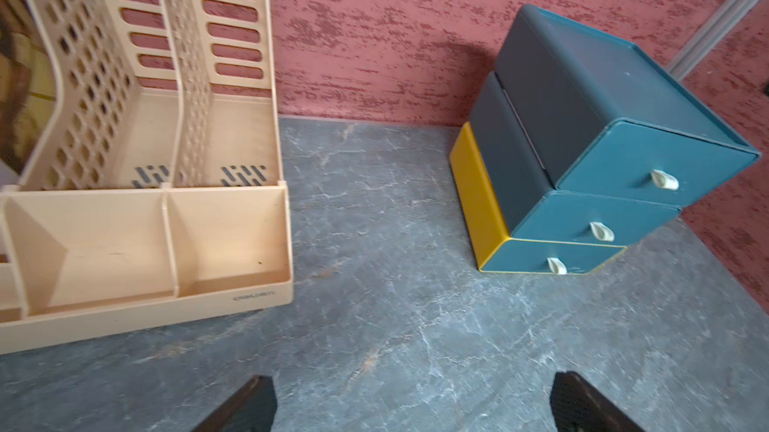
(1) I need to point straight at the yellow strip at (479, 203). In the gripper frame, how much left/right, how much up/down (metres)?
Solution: Move the gripper 0.086 m to the right and 0.065 m down.
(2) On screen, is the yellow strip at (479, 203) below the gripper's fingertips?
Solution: No.
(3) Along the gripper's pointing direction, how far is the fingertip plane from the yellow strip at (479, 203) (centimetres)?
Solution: Still 29.1 cm.
